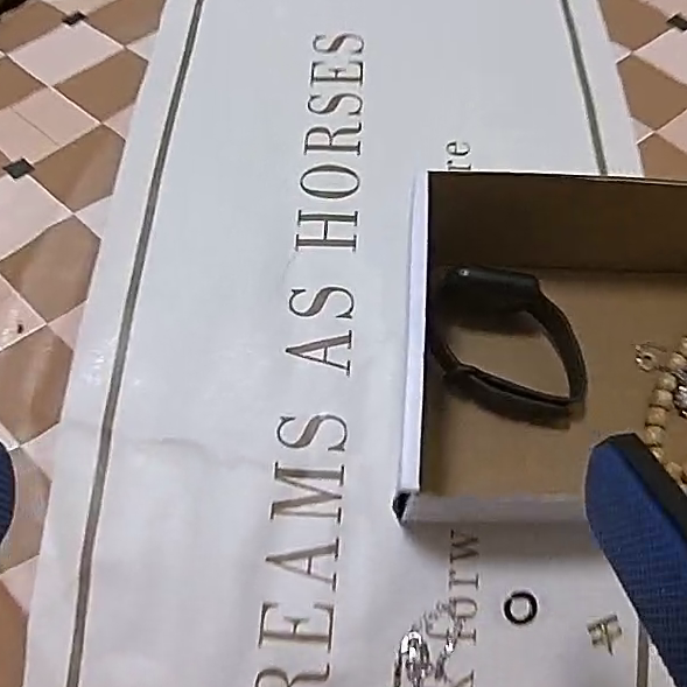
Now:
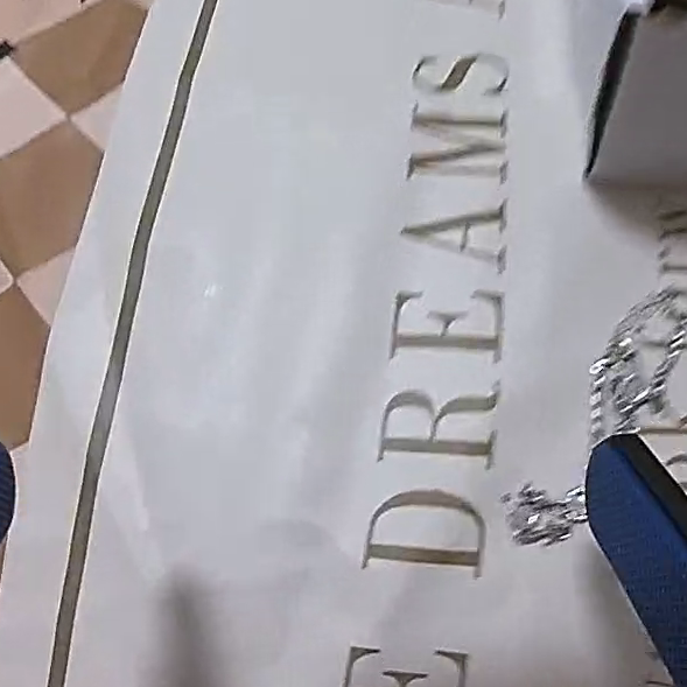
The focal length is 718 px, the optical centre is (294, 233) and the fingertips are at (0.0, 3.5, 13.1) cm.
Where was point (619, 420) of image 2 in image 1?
[410, 686]
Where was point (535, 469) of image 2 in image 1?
out of view
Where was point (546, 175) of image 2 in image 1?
[369, 519]
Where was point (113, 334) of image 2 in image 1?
[73, 620]
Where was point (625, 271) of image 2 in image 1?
[423, 586]
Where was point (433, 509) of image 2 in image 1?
out of view
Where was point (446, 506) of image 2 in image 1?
out of view
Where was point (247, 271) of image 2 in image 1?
[160, 581]
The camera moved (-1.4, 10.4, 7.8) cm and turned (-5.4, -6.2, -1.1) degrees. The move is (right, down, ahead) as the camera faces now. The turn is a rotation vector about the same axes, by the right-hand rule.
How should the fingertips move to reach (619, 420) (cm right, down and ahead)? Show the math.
Match in image 1: (410, 686)
Lens distortion: too large to triangulate
Depth ≈ 16.0 cm
Right of the camera ≈ 8.0 cm
Down from the camera ≈ 4.6 cm
From the fingertips = (right, down, depth) − fingertips = (8.0, 4.6, 16.0) − (0.0, 3.5, 13.1) = (8.0, 1.1, 2.9) cm
Would the fingertips close on that exact spot? no
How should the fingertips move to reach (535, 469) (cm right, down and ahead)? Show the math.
Match in image 1: out of view, so can't triangulate
Depth ≈ 15.9 cm
Right of the camera ≈ 5.8 cm
Down from the camera ≈ 5.7 cm
From the fingertips = (right, down, depth) − fingertips = (5.8, 5.7, 15.9) − (0.0, 3.5, 13.1) = (5.8, 2.2, 2.8) cm
Would the fingertips close on that exact spot? no
